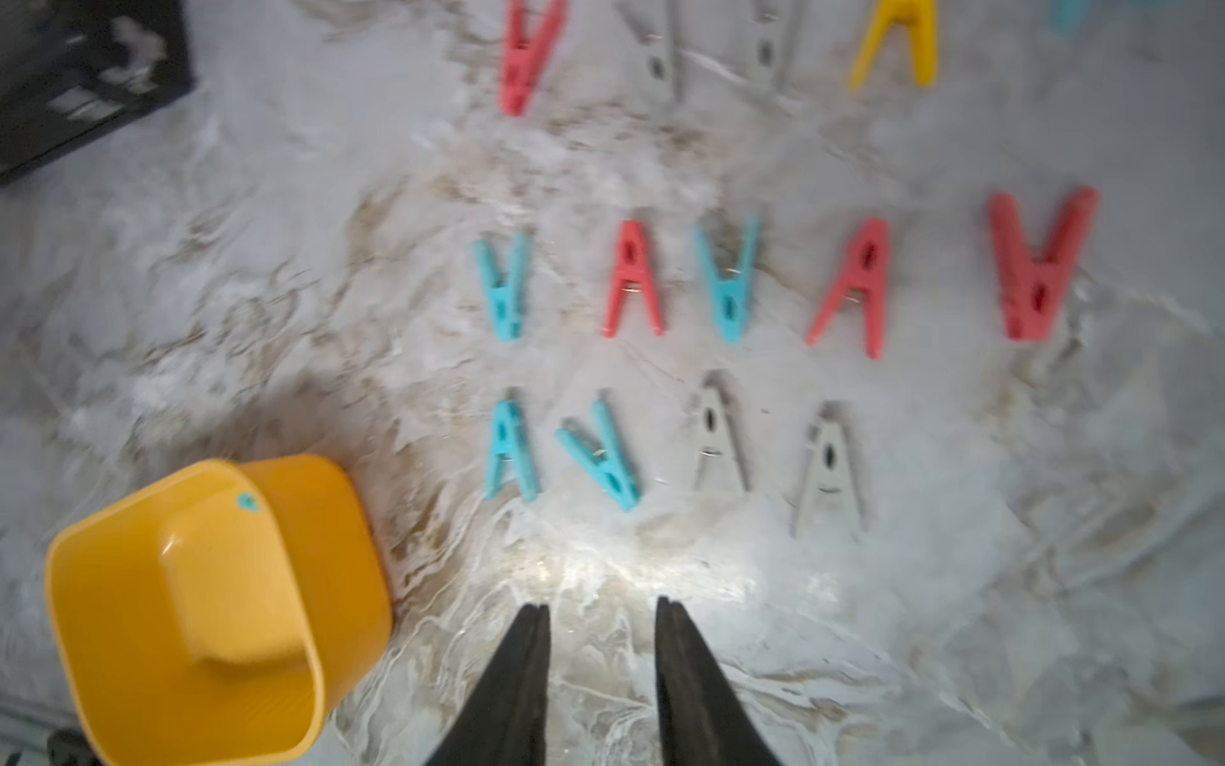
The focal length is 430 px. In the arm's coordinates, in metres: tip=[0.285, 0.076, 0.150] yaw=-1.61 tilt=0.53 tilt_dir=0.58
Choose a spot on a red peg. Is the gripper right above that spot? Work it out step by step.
Red peg: pixel (865, 269)
Going straight down, the gripper lands at: (690, 473)
Offset right in the image ≈ 0.074 m
Offset up in the image ≈ 0.092 m
Image right, in the arm's axes = (cos(yaw), sin(yaw)) = (cos(-1.61), sin(-1.61)) = (-0.039, -0.999)
Image up, in the arm's axes = (-sin(yaw), cos(yaw)) = (0.999, -0.039)
Move = offset right × image right + offset up × image up = 0.074 × (-0.039, -0.999) + 0.092 × (0.999, -0.039) = (0.089, -0.078) m
New position = tip + move = (0.285, 0.076) + (0.089, -0.078) = (0.374, -0.002) m
Distance to move = √(0.089² + (-0.078)²) = 0.118 m
Lined up (within 0.02 m)? 0.118 ≥ 0.02, so no
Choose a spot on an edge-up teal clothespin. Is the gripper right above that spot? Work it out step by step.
Edge-up teal clothespin: pixel (508, 424)
Going straight down, the gripper lands at: (690, 473)
Offset right in the image ≈ -0.101 m
Offset up in the image ≈ 0.020 m
Image right, in the arm's axes = (cos(yaw), sin(yaw)) = (cos(-1.61), sin(-1.61)) = (-0.039, -0.999)
Image up, in the arm's axes = (-sin(yaw), cos(yaw)) = (0.999, -0.039)
Move = offset right × image right + offset up × image up = -0.101 × (-0.039, -0.999) + 0.020 × (0.999, -0.039) = (0.024, 0.100) m
New position = tip + move = (0.285, 0.076) + (0.024, 0.100) = (0.309, 0.176) m
Distance to move = √(0.024² + 0.100²) = 0.103 m
Lined up (within 0.02 m)? 0.103 ≥ 0.02, so no
